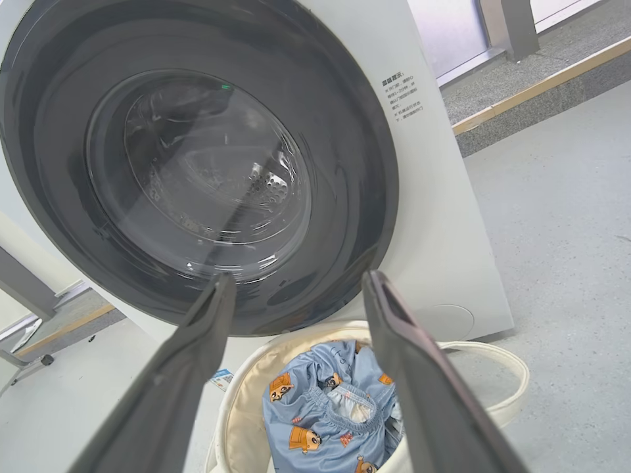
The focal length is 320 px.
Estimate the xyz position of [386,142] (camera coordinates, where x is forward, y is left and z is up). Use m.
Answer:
(0.328, -0.070, 0.095)

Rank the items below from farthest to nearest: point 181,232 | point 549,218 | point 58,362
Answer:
point 58,362 > point 549,218 > point 181,232

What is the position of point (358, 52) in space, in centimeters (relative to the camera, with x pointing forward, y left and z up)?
(32.6, -4.3, 18.6)

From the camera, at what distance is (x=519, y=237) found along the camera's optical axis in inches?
28.46

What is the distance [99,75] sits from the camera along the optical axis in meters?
0.342

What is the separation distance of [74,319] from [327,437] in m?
1.792

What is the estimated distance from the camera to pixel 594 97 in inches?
37.40

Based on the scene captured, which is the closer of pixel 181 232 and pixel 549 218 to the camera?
pixel 181 232

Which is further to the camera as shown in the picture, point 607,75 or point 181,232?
point 607,75

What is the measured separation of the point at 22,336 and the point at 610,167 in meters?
2.807

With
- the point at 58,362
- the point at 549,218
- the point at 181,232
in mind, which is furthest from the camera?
the point at 58,362

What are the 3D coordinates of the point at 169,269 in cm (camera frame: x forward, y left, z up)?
(50.9, 23.6, -5.4)

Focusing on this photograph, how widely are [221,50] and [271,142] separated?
0.397 ft

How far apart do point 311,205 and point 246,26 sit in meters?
0.212

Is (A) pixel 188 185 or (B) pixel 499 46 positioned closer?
(A) pixel 188 185

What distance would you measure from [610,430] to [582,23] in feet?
4.126

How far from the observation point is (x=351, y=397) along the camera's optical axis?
16.42 inches

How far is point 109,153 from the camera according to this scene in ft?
1.373

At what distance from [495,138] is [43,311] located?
2446 mm

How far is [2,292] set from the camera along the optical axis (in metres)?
1.770

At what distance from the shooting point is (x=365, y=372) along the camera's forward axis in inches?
17.63

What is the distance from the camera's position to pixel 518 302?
609mm

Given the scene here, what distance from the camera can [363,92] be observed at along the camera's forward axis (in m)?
0.300
